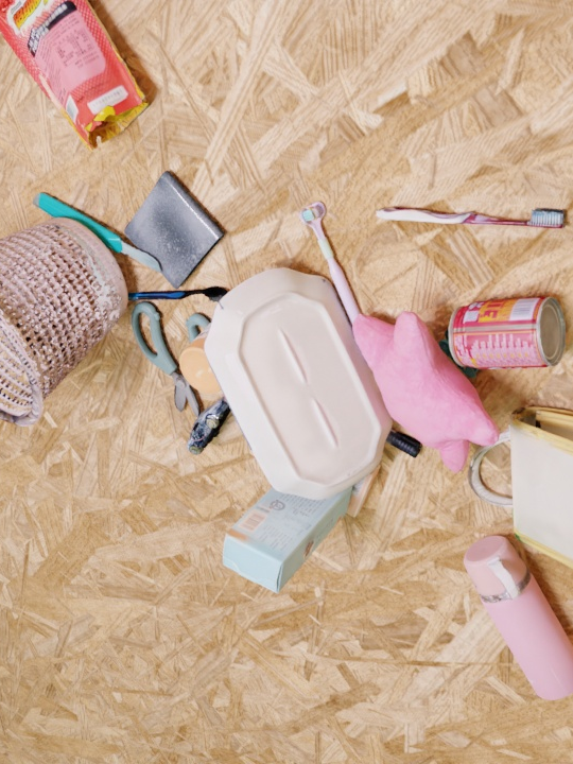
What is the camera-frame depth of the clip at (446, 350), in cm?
99.8
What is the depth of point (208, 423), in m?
1.228
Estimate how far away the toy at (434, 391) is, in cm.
100.5
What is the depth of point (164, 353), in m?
1.230
